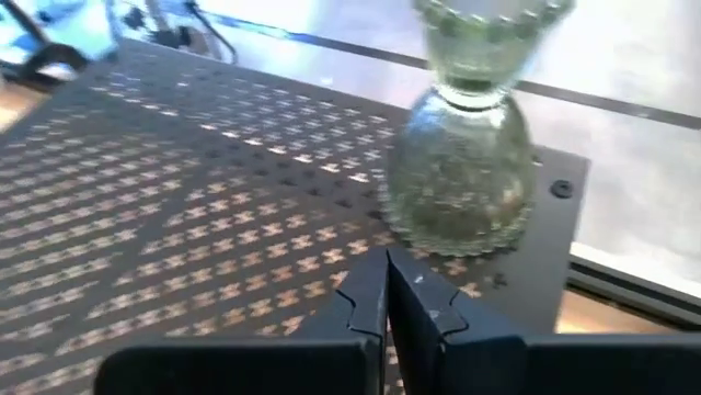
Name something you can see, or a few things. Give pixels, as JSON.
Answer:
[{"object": "clear glass candle stick holder", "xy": [466, 165]}]

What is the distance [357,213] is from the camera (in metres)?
0.164

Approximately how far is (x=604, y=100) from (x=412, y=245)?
1.722 metres

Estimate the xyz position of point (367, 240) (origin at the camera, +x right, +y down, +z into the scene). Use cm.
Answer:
(0.4, 1.9, 15.6)

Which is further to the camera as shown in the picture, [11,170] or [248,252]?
[11,170]

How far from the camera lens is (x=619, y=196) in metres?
1.189

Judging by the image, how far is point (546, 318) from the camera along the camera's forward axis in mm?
131

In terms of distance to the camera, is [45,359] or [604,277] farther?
[604,277]

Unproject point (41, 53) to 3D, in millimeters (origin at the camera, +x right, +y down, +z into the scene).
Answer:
(-416, -190, 460)

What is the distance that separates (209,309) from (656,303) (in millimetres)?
275

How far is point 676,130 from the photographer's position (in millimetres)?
1326

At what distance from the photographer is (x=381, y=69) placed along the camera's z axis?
5.753 ft

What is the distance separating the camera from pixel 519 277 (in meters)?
0.140

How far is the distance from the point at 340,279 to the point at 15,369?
131mm

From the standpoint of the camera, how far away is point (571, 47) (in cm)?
168.6

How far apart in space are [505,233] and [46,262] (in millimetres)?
206

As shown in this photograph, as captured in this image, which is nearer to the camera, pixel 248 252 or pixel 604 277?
pixel 248 252

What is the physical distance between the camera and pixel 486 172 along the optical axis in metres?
0.132
